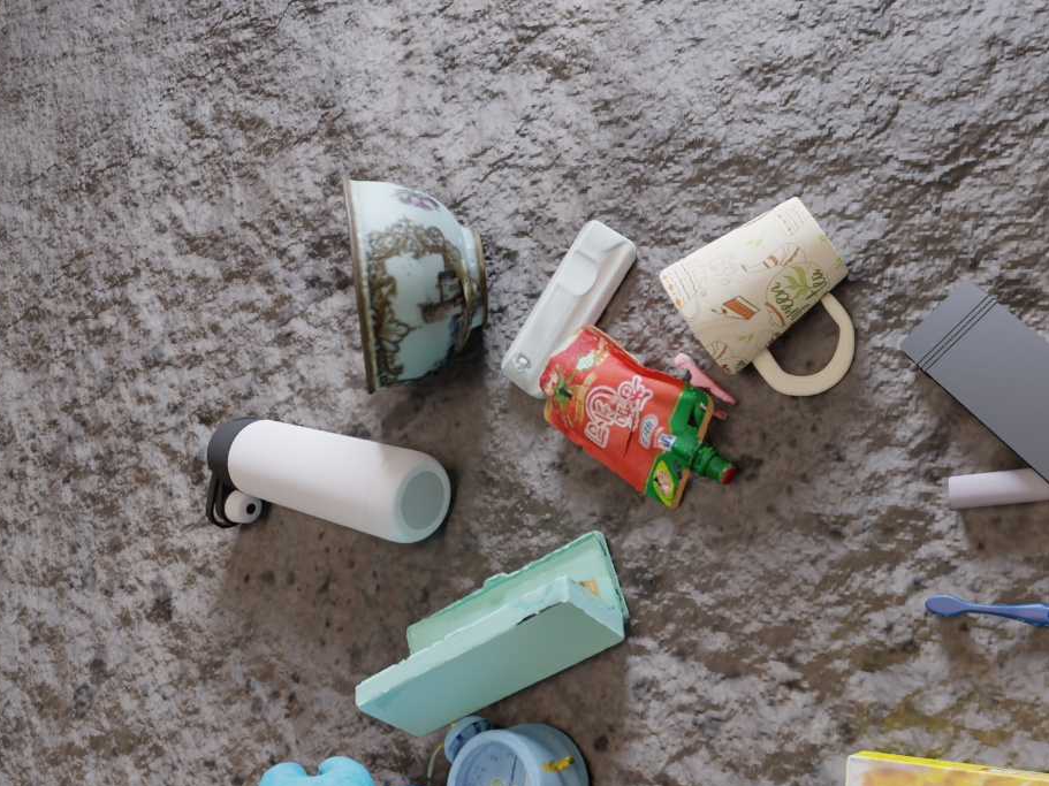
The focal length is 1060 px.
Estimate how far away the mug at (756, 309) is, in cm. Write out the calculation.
Edge pixels: (727, 232), (824, 391)
Physical size ≈ 11.7 cm
Size in the image = √((824 - 727)² + (391 - 232)²) = 186 px
Depth = focal length · physical size / size in the image = 1060 · 11.7 / 186 = 66.7 cm
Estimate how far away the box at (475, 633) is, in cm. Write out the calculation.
Edge pixels: (356, 706), (618, 582)
Physical size ≈ 20.1 cm
Size in the image = √((618 - 356)² + (706 - 582)²) = 290 px
Depth = focal length · physical size / size in the image = 1060 · 20.1 / 290 = 73.5 cm
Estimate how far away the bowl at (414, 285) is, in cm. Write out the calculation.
Edge pixels: (390, 182), (413, 380)
Physical size ≈ 14.8 cm
Size in the image = √((413 - 390)² + (380 - 182)²) = 199 px
Depth = focal length · physical size / size in the image = 1060 · 14.8 / 199 = 78.8 cm
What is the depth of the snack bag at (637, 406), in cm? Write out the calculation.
Edge pixels: (544, 366), (734, 476)
Physical size ≈ 14.8 cm
Size in the image = √((734 - 544)² + (476 - 366)²) = 220 px
Depth = focal length · physical size / size in the image = 1060 · 14.8 / 220 = 71.3 cm
